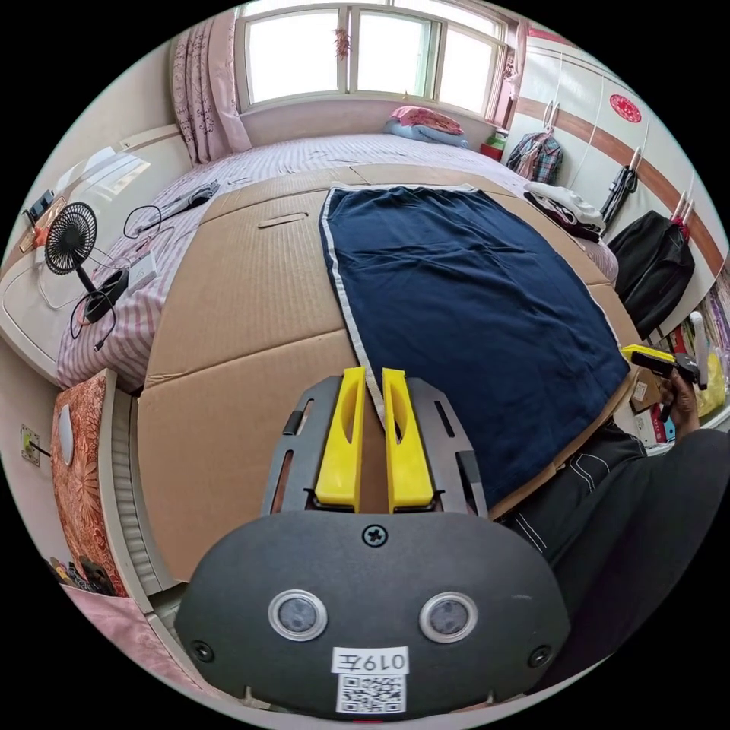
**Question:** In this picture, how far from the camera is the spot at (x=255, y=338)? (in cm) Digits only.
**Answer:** 26

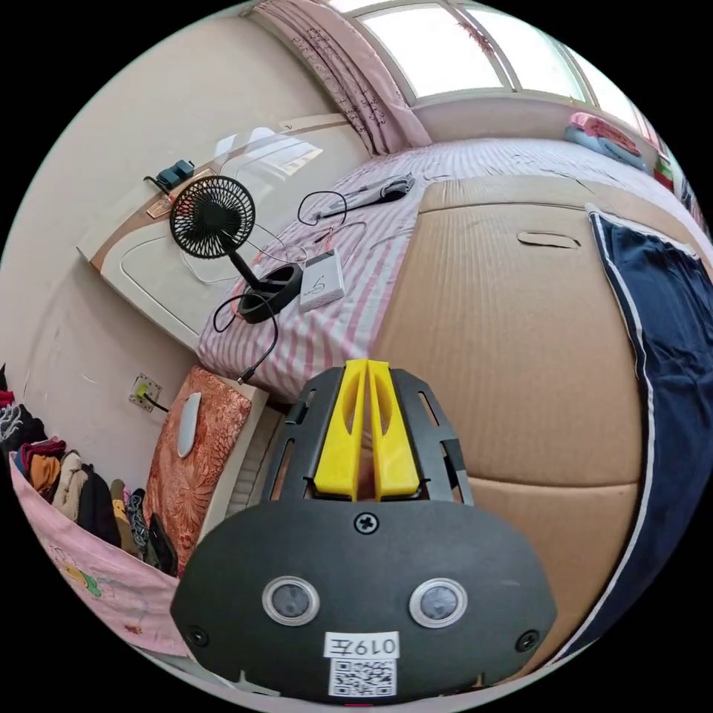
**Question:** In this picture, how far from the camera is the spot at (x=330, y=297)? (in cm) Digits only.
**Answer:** 37

